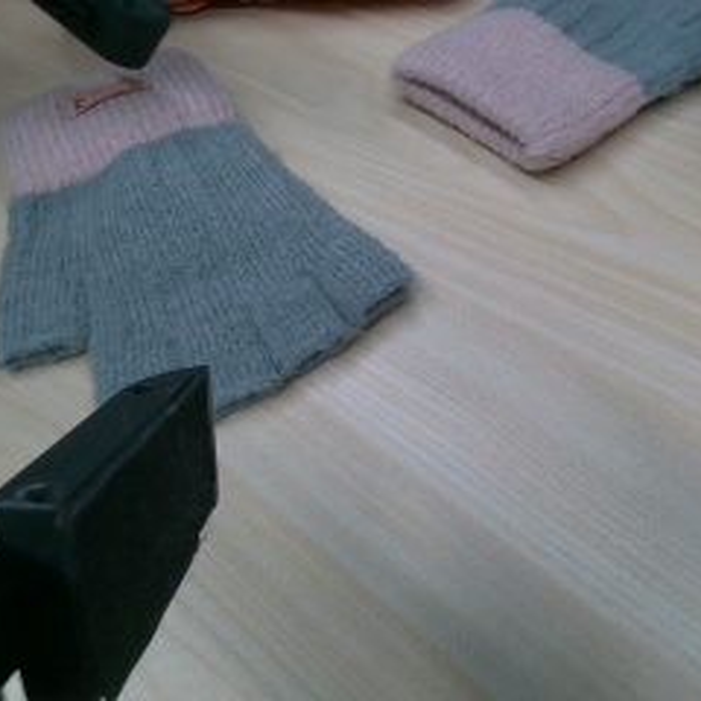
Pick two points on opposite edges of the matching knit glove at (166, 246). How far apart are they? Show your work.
Actual size ≈ 9.7 cm
Edges: (54, 360), (264, 148)
Size in pixels = sqrt((264 - 54)^2 + (360 - 148)^2) = 298 px
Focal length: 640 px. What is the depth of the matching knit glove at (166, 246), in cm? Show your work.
Depth = focal length * actual size / size in pixels = 640 * 9.7 / 298 = 20.8 cm
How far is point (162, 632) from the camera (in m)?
0.139
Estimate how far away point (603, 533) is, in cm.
14.5
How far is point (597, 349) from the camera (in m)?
0.173
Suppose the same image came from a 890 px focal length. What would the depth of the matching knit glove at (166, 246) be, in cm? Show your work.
Depth = focal length * actual size / size in pixels = 890 * 9.7 / 298 = 29.0 cm
